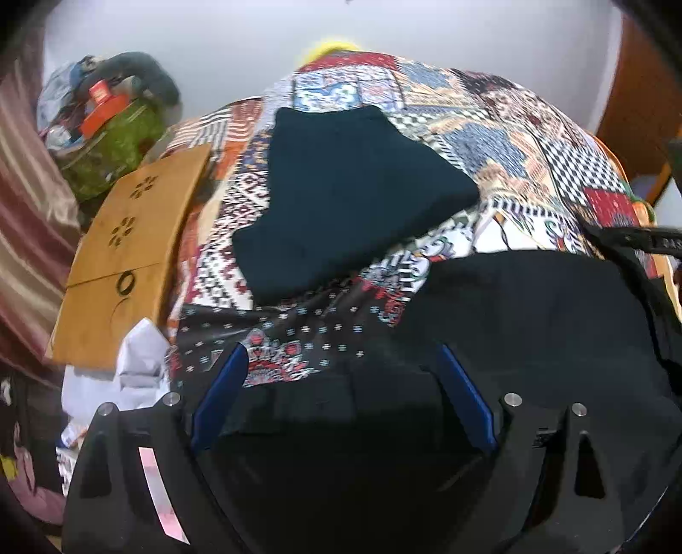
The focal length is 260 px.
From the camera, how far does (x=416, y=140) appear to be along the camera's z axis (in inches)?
13.32

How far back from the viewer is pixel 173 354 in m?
0.206

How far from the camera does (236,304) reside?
0.249 m

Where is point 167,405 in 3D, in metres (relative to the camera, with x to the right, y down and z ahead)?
(-0.055, 0.041, 0.062)

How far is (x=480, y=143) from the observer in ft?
0.866

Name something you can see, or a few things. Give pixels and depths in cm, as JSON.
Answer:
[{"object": "patchwork quilt", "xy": [533, 141], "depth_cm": 28.3}]

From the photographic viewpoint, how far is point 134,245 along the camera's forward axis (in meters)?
0.345

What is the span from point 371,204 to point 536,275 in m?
0.176

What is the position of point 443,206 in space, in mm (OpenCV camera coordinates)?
(95, -64, 227)

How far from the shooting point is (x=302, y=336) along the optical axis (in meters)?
0.240

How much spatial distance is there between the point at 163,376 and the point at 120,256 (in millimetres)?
240

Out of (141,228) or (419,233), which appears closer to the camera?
(419,233)

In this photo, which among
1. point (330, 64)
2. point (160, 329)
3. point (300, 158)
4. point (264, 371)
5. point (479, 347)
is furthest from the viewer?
point (330, 64)

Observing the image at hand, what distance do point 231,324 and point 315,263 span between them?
0.330ft

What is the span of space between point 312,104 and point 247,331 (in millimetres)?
445

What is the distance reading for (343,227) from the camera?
259 mm

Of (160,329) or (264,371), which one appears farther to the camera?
(160,329)

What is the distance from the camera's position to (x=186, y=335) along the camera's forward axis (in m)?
0.218
